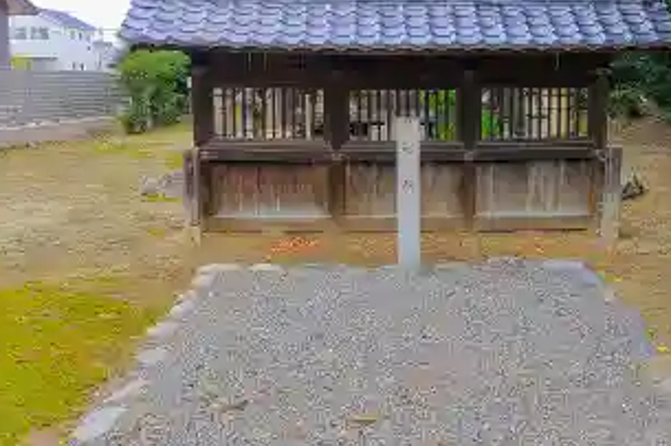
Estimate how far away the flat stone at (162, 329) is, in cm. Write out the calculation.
Edges: (146, 333), (178, 325)
Real span ≈ 25.2 cm
Span in pixels = √((178 - 146)² + (333 - 325)²) = 33 px
Focal length ≈ 820 px
Distance from the camera = focal length × real span / span in pixels = 820 × 25.2 / 33 = 626.2 cm
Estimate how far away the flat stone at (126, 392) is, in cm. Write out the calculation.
Edges: (105, 402), (146, 380)
Real span ≈ 28.4 cm
Span in pixels = √((146 - 105)² + (402 - 380)²) = 47 px
Distance from the camera = focal length × real span / span in pixels = 820 × 28.4 / 47 = 495.5 cm
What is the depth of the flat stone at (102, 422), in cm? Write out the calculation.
Edges: (71, 440), (126, 408)
Real span ≈ 35.5 cm
Span in pixels = √((126 - 71)² + (440 - 408)²) = 64 px
Distance from the camera = focal length × real span / span in pixels = 820 × 35.5 / 64 = 454.8 cm
